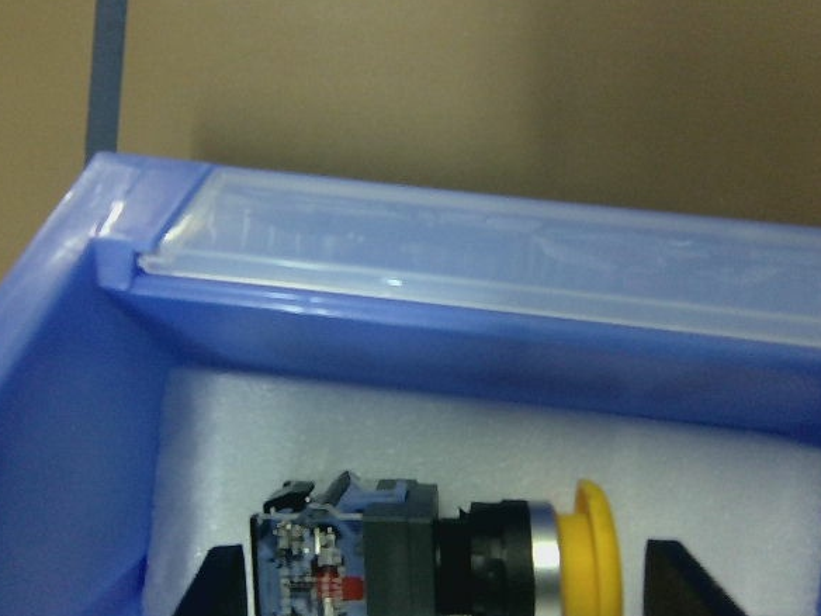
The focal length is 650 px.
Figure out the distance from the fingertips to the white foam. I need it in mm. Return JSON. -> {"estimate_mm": 80}
